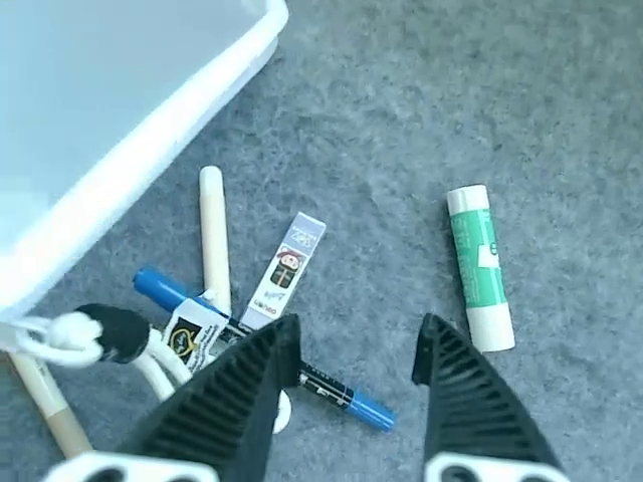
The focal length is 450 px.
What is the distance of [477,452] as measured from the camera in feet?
0.26

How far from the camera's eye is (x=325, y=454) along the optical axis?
22.3cm

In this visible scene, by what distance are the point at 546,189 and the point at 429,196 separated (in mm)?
65

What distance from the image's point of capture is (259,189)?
0.24 m

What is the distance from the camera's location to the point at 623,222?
0.25 metres

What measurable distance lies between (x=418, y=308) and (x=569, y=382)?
0.09 m

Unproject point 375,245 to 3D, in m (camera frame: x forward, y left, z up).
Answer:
(0.236, -0.022, -0.002)

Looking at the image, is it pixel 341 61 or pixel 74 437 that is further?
pixel 341 61

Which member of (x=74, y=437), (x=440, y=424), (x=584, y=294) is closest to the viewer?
(x=440, y=424)

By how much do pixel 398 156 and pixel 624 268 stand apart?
0.14m

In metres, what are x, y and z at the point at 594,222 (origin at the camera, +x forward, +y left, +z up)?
(0.247, -0.142, 0.010)

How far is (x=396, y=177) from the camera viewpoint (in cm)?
24.2

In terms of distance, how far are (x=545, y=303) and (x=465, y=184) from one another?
7.5 cm

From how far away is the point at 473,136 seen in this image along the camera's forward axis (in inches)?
9.77

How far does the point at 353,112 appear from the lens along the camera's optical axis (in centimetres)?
24.5

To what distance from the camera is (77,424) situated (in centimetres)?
21.3

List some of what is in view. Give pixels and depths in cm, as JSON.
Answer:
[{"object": "green glue stick", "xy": [477, 268], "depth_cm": 22.1}]

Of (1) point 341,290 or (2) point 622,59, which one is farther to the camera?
(2) point 622,59
